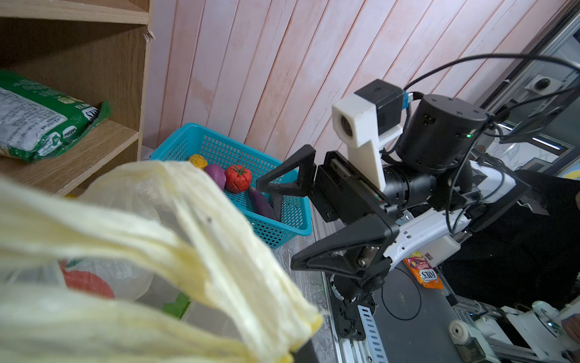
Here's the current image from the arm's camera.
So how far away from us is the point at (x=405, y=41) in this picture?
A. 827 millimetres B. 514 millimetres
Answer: B.
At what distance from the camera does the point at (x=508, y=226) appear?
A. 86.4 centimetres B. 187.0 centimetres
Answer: A.
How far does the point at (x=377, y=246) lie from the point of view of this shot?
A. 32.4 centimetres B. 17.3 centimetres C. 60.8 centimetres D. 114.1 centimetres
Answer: B.
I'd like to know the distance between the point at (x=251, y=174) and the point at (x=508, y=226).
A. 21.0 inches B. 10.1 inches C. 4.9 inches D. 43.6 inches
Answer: D.
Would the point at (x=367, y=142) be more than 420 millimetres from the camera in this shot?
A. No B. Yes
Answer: A.
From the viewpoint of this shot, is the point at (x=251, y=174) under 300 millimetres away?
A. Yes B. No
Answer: B.
